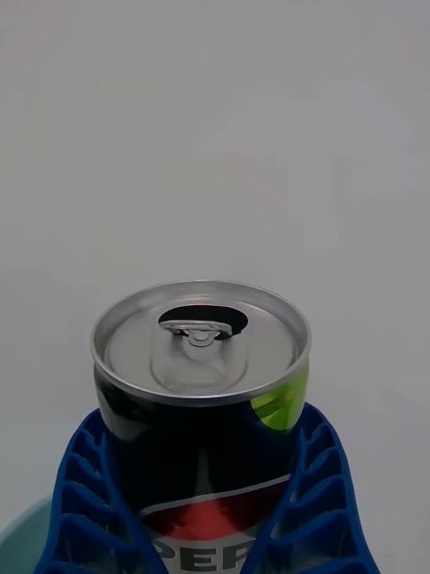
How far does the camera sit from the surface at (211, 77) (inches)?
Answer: Maybe 8in.
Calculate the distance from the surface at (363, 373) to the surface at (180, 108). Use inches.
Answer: Around 7in.
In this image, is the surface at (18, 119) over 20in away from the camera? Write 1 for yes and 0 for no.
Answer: 0
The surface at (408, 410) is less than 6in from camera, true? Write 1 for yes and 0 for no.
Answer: 0
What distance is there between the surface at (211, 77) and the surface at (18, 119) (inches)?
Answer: Looks like 5in.
